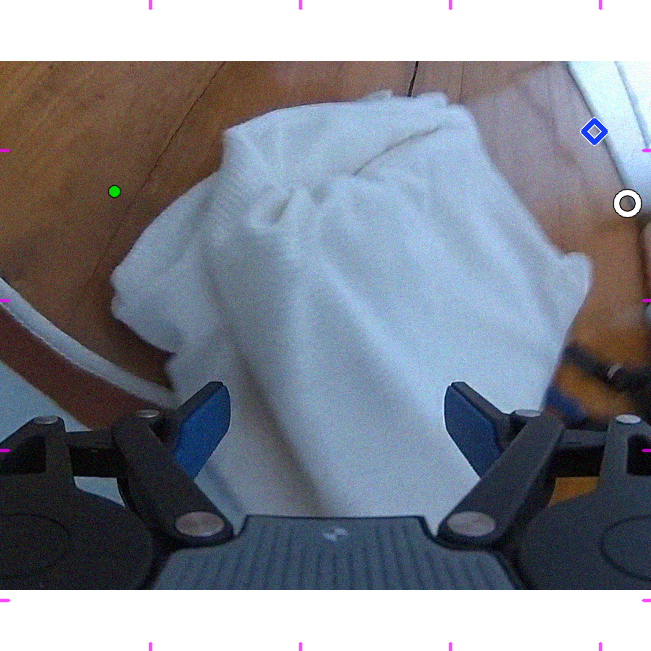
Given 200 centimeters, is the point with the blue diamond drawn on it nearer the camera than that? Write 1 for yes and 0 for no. 1
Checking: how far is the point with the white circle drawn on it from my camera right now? 111.7 centimeters.
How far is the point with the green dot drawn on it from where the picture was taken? 18.3 centimeters.
